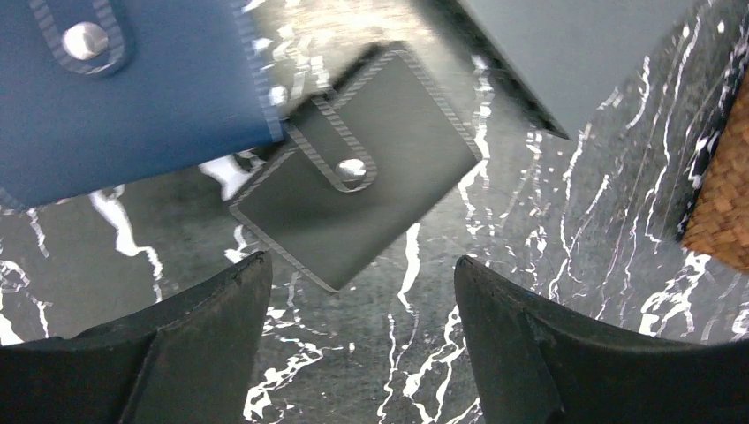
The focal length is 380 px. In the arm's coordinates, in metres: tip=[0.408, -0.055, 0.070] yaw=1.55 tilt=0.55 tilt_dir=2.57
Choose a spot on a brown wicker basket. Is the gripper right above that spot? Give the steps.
Brown wicker basket: pixel (716, 238)
Spot straight below the gripper: (340, 226)
Gap right in the picture: about 0.267 m
Gap up in the picture: about -0.044 m
Picture right, in the arm's axes = (cos(yaw), sin(yaw)) = (cos(1.55), sin(1.55)) = (0.021, 1.000)
Picture up, in the arm's axes = (-sin(yaw), cos(yaw)) = (-1.000, 0.021)
Move = gap right * picture right + gap up * picture up = 0.267 * (0.021, 1.000) + (-0.044) * (-1.000, 0.021) = (0.050, 0.266) m
Goal = tip + move = (0.408, -0.055) + (0.050, 0.266) = (0.458, 0.211) m
Length of the move = sqrt(0.050^2 + 0.266^2) = 0.271 m
Lined up (within 0.02 m)? 0.271 >= 0.02, so no
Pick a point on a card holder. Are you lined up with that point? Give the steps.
Card holder: pixel (383, 124)
Spot straight below the gripper: (340, 226)
Gap right in the picture: about 0.020 m
Gap up in the picture: about 0.046 m
Picture right, in the arm's axes = (cos(yaw), sin(yaw)) = (cos(1.55), sin(1.55)) = (0.021, 1.000)
Picture up, in the arm's axes = (-sin(yaw), cos(yaw)) = (-1.000, 0.021)
Move = gap right * picture right + gap up * picture up = 0.020 * (0.021, 1.000) + 0.046 * (-1.000, 0.021) = (-0.046, 0.021) m
Goal = tip + move = (0.408, -0.055) + (-0.046, 0.021) = (0.362, -0.034) m
Length of the move = sqrt((-0.046)^2 + 0.021^2) = 0.051 m
Lined up (within 0.02 m)? 0.051 >= 0.02, so no
